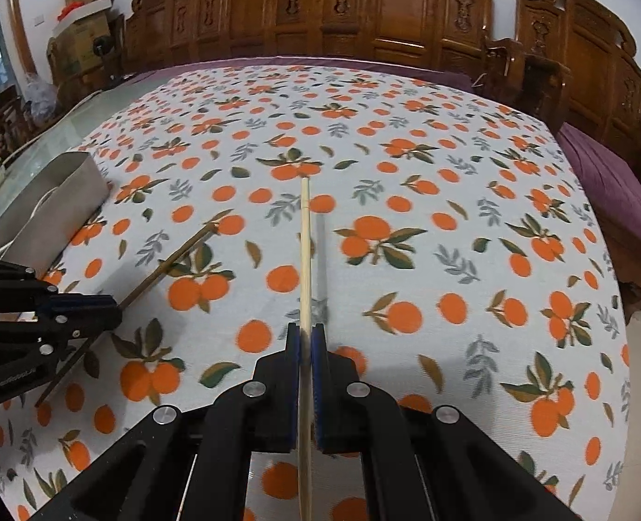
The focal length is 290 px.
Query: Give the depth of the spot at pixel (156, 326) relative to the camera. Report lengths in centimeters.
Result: 16.1 cm.
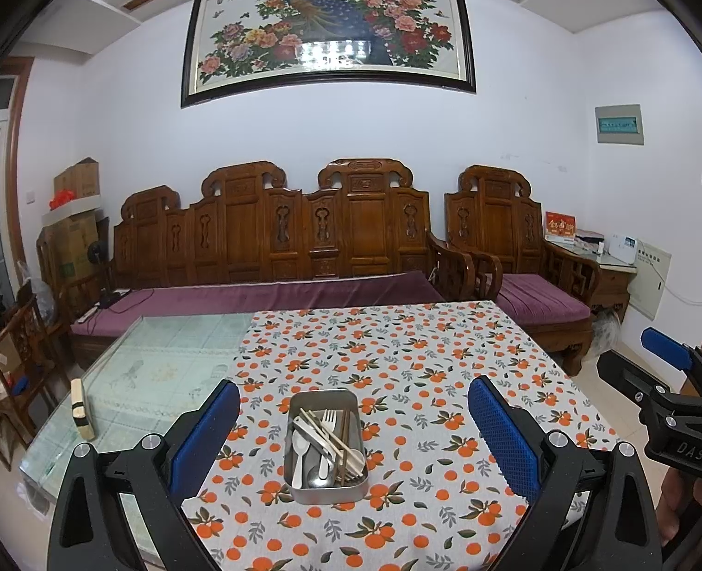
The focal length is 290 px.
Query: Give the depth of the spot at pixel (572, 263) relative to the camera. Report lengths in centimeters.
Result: 126.2 cm.
